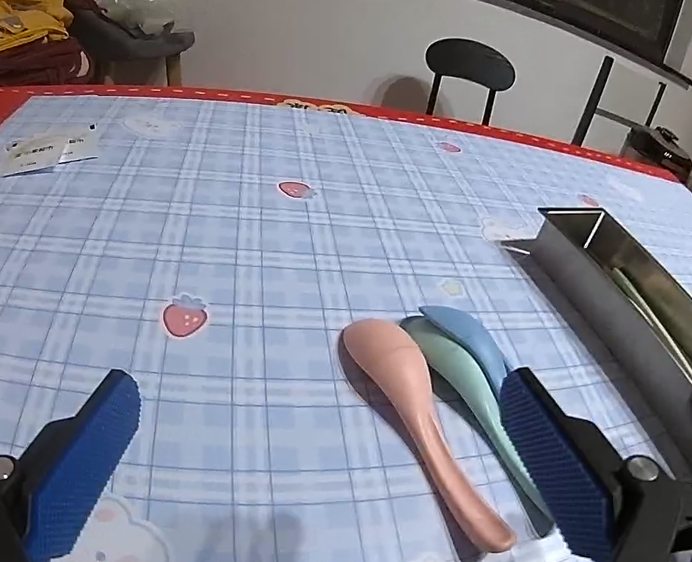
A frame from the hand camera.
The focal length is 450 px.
Give me the depth of point 218,308. Answer in cm. Roughly is fine.

Roughly 24 centimetres

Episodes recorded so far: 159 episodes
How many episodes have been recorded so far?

159 episodes

Please tell me whether point 573,528 or the pink spoon at 412,410 is farther from the camera.

The pink spoon at 412,410

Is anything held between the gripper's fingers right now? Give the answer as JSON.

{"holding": null, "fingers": "open"}

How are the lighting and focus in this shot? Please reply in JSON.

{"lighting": "bright enough to see clearly, with soft shadows", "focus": "mostly clear, slightly soft in the background"}

How much more depth does point 646,121 have than point 562,12 in cm? Roughly is fine.

Roughly 30 centimetres

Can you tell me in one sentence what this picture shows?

A gripper with two dark-and-blue fingers is over a table with a blue plaid cover, where pink, green and blue spoons lie beside an open metal box.

